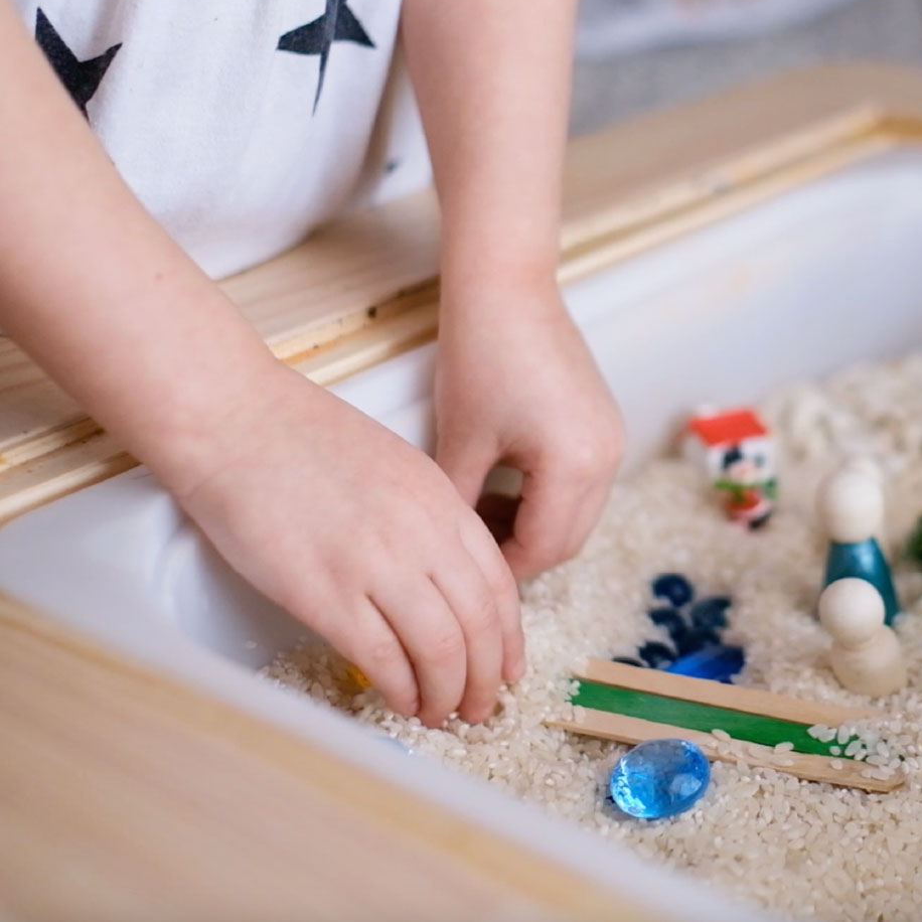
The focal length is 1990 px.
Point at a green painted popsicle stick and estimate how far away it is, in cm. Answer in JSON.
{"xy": [700, 718], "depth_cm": 62.4}
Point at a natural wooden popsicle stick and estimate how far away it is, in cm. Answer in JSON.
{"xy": [732, 751], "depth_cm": 61.1}
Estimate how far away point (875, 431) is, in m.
0.83
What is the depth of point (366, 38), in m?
0.73
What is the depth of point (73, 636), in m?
0.54
